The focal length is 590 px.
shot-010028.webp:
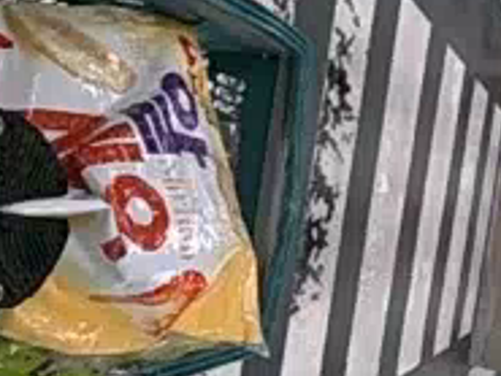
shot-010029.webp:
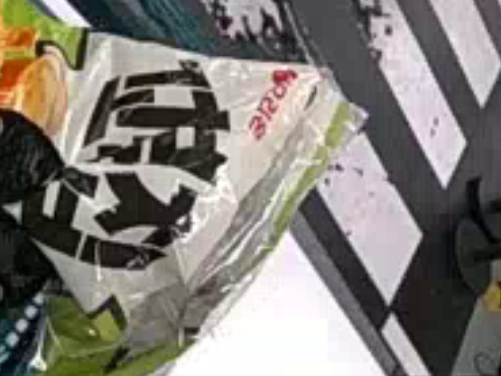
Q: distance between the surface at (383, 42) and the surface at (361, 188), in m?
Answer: 0.71 m
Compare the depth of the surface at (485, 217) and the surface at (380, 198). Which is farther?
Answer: The surface at (485, 217)
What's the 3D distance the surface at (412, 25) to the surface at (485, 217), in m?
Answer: 0.94 m
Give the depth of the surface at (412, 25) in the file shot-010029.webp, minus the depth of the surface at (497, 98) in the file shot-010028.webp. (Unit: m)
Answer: -2.84 m
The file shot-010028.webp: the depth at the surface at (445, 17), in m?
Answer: 3.76 m
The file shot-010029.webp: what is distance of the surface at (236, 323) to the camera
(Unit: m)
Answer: 0.50 m
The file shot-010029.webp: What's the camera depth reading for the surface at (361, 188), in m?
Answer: 2.05 m
